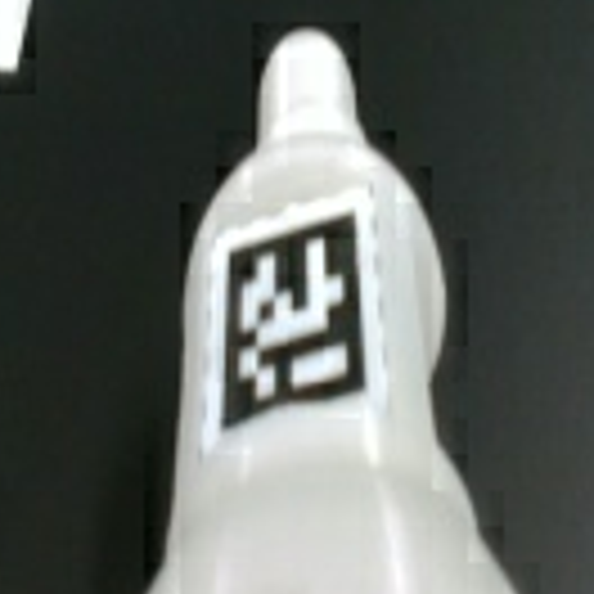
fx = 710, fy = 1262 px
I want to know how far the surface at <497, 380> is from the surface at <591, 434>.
1.9cm
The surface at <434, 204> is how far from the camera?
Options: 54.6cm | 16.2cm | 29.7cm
16.2cm
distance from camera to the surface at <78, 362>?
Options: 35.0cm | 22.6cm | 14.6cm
14.6cm
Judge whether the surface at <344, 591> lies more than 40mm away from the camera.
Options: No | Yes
Yes
